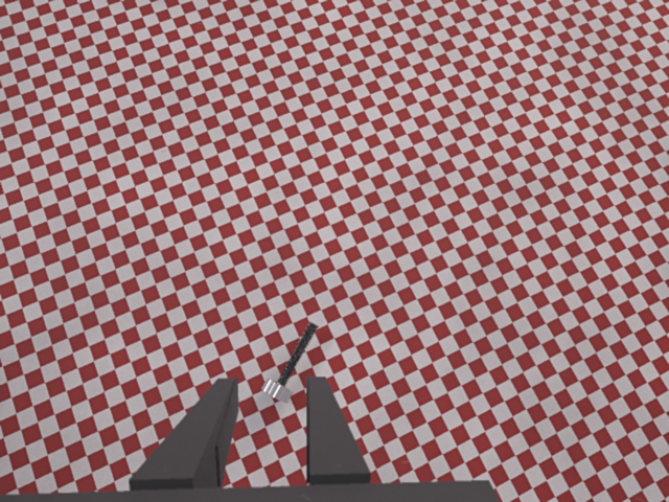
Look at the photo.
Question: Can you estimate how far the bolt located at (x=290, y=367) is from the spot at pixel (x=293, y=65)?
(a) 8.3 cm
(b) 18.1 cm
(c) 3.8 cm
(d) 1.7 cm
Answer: b

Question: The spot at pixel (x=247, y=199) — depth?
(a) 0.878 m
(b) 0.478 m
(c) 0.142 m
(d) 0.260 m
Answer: d

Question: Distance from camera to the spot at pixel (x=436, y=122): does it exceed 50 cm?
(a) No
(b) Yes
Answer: a

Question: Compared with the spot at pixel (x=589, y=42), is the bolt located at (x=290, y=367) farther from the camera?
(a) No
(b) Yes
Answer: a

